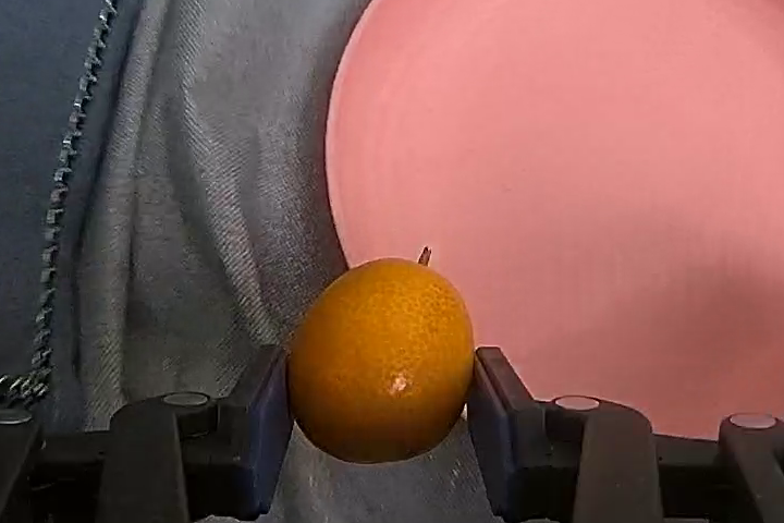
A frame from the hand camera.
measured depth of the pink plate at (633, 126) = 25.6 cm
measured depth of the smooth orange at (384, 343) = 13.4 cm
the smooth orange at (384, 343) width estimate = 3.2 cm
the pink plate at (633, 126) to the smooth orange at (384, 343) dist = 15.3 cm
